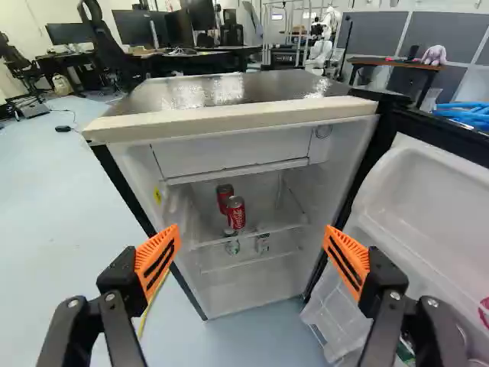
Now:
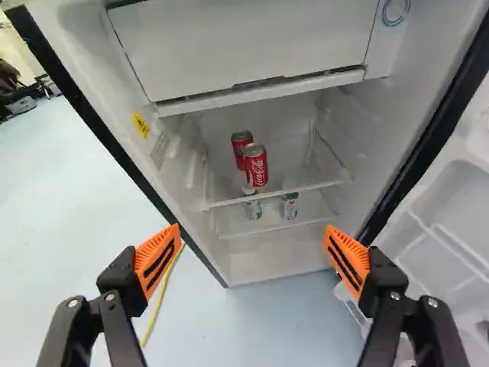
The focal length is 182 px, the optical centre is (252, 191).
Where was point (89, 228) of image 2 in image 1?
[63, 262]
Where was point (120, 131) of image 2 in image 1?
[147, 204]
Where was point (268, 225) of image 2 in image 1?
[245, 259]
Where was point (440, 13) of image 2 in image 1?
[346, 139]
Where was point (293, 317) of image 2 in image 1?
[266, 344]
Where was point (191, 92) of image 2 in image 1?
[194, 172]
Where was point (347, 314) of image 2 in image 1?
[312, 336]
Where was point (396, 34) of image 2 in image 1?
[325, 142]
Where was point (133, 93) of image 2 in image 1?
[154, 174]
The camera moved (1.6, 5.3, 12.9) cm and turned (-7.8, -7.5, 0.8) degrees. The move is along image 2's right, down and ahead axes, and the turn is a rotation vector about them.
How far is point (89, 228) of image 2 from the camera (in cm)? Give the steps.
In image 1: (63, 262)
Lens distortion: too large to triangulate
Depth ≈ 96.7 cm
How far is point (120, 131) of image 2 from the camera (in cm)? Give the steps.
In image 1: (147, 204)
Lens distortion: small
Corrected for the turn = (147, 204) rotated by (7.8, 7.5, -0.8) degrees = (177, 180)
Shift in x = 177 - 120 = 57 px
Pixels from centre = 177 - 252 = -75 px
Depth = (focal length * move right - pixels from centre * move ahead) / shift = (182 * 1.6 - (-75) * 12.9) / 57 = (291.2 - (-967.5)) / 57 = 1258.7 / 57 = 22.1 cm
